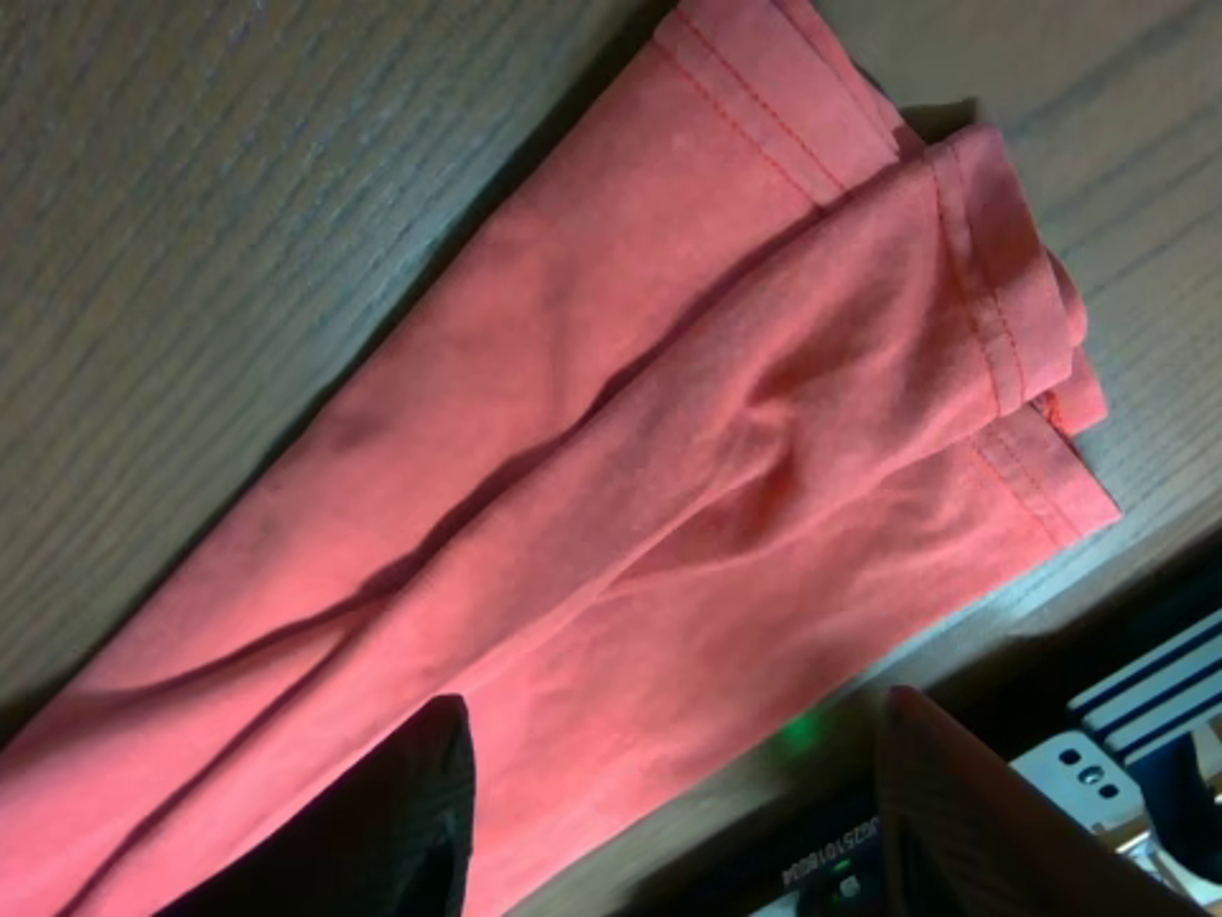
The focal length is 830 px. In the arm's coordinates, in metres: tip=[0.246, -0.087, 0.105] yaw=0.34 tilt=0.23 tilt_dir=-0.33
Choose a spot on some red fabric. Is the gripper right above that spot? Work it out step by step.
Red fabric: at (686, 459)
Spot straight below the gripper: (585, 358)
Gap right in the image ~ 0.022 m
Gap up in the image ~ -0.023 m
Image right, in the arm's axes = (cos(yaw), sin(yaw)) = (cos(0.34), sin(0.34)) = (0.943, 0.333)
Image up, in the arm's axes = (-sin(yaw), cos(yaw)) = (-0.333, 0.943)
Move = gap right * image right + gap up * image up = 0.022 * (0.943, 0.333) + (-0.023) * (-0.333, 0.943) = (0.028, -0.014) m
Goal = tip + move = (0.246, -0.087) + (0.028, -0.014) = (0.274, -0.101) m
Length of the move = sqrt(0.028**2 + (-0.014)**2) = 0.031 m
Lined up (within 0.02 m)? 0.031 >= 0.02, so no
